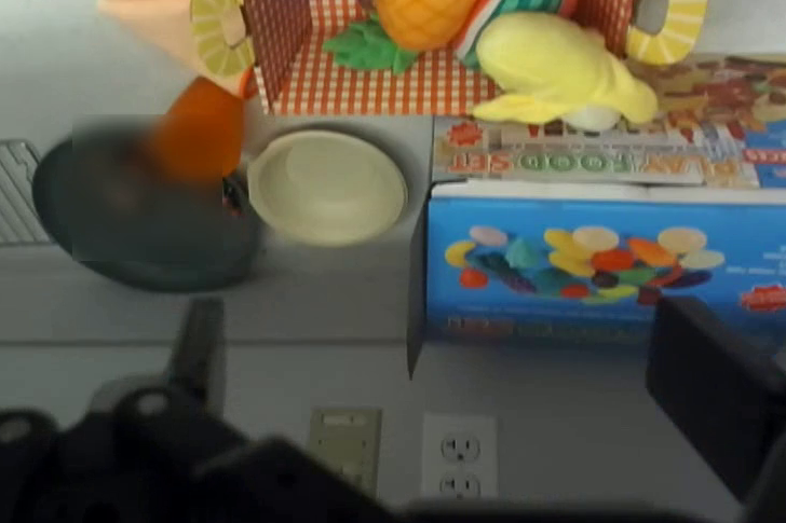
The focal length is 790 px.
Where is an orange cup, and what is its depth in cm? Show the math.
Location: (201, 132)
Endpoints: (178, 180), (225, 90)
Apparent size = √((225 − 178)² + (180 − 90)²) = 102 px
Real size ≈ 9.7 cm
Distance from the camera = focal length × real size / apparent size = 790 × 9.7 / 102 = 75.1 cm
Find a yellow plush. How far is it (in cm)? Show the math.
Location: (563, 68)
Endpoints: (480, 63), (640, 79)
Apparent size = √((640 − 480)² + (79 − 63)²) = 161 px
Real size ≈ 10.4 cm
Distance from the camera = focal length × real size / apparent size = 790 × 10.4 / 161 = 51.0 cm
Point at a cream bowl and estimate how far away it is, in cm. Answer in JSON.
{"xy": [329, 193], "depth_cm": 83.8}
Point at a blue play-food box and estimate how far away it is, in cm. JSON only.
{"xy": [588, 258], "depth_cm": 60.1}
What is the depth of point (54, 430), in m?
0.110
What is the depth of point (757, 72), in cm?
62.7
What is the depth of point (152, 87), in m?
0.782
